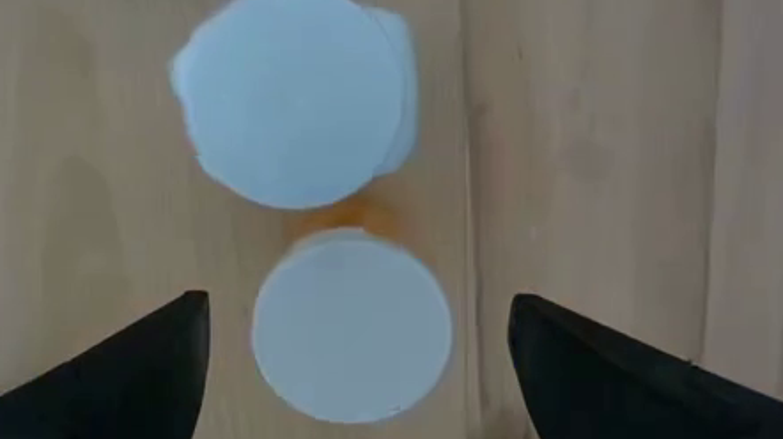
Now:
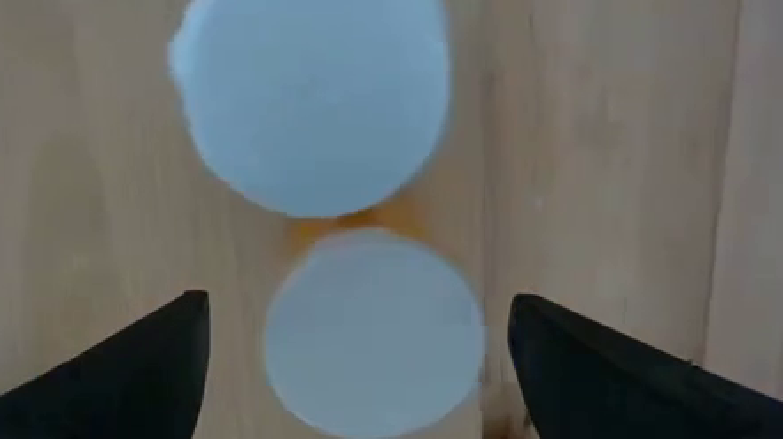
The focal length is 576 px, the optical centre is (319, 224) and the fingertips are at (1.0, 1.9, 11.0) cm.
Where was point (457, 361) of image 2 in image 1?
[429, 349]
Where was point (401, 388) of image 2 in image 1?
[377, 372]
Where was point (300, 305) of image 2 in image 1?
[285, 294]
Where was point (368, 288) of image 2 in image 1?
[346, 280]
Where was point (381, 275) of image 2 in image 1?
[357, 268]
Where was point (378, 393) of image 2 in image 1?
[357, 376]
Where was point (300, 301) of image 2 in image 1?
[285, 291]
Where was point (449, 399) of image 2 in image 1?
[423, 381]
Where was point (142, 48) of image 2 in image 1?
[152, 71]
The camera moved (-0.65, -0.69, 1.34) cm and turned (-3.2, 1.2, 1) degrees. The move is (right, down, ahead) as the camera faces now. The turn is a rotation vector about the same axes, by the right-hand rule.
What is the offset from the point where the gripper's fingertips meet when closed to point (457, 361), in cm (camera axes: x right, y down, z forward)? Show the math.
Same point in image 1: (429, 349)
Lens distortion: small
Without the rotation = (429, 349) rotated by (3.2, -1.2, -1) degrees = (417, 313)
Shift in y = 313 - 361 = -48 px
Pixels from centre = 313 - 224 = 89 px
Depth = (focal length × move down - pixels from centre × move ahead) / shift = (576 × (-0.69) - 89 × 1.34) / (-48) = (-397.44 - 119.26) / (-48) = -516.7 / (-48) = 10.8 cm
Right of the camera = (x - centre x) × depth / focal length = (457 - 319) × 10.8 / 576 = 2.6 cm
Down from the camera = (y - centre y) × depth / focal length = (361 - 224) × 10.8 / 576 = 2.6 cm
From the fingertips = (right, down, depth) - fingertips = (2.6, 2.6, 10.8) - (1.0, 1.9, 11.0) = (1.6, 0.7, -0.2) cm
Would the fingertips close on that exact spot? yes
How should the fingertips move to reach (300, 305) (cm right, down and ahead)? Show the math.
Same point in image 1: (285, 294)
Lens distortion: small
Without the rotation = (285, 294) rotated by (3.2, -1.2, -1) degrees = (274, 262)
Shift in y = 262 - 305 = -43 px
Pixels from centre = 262 - 224 = 38 px
Depth = (focal length × move down - pixels from centre × move ahead) / shift = (576 × (-0.69) - 38 × 1.34) / (-43) = (-397.44 - 50.92) / (-43) = -448.36 / (-43) = 10.4 cm
Right of the camera = (x - centre x) × depth / focal length = (300 - 319) × 10.4 / 576 = -0.3 cm
Down from the camera = (y - centre y) × depth / focal length = (305 - 224) × 10.4 / 576 = 1.5 cm
From the fingertips = (right, down, depth) - fingertips = (-0.3, 1.5, 10.4) - (1.0, 1.9, 11.0) = (-1.3, -0.4, -0.6) cm
Would the fingertips close on that exact spot? yes
